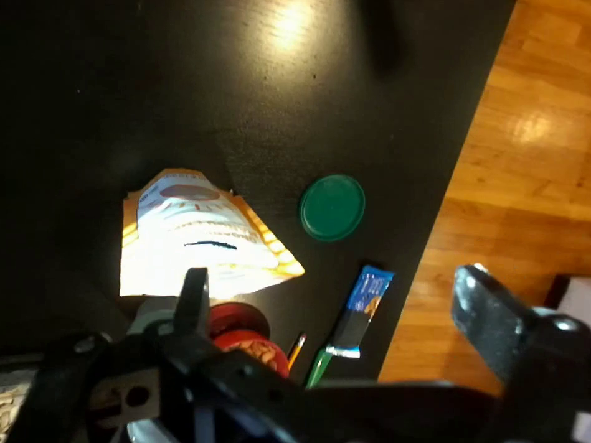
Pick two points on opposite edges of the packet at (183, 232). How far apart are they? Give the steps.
Real size ≈ 13.7 cm
Opposite edges: (122, 231), (275, 235)
Size in pixels = √((275 - 122)² + (235 - 231)²) = 153 px
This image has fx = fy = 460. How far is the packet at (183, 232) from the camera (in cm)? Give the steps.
Distance = focal length · real size / size in pixels = 460 · 13.7 / 153 = 41.2 cm
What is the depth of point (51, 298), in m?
0.51
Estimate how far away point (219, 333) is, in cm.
57.2
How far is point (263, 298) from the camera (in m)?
0.59
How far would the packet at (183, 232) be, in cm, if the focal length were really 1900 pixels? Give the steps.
Distance = focal length · real size / size in pixels = 1900 · 13.7 / 153 = 170.1 cm
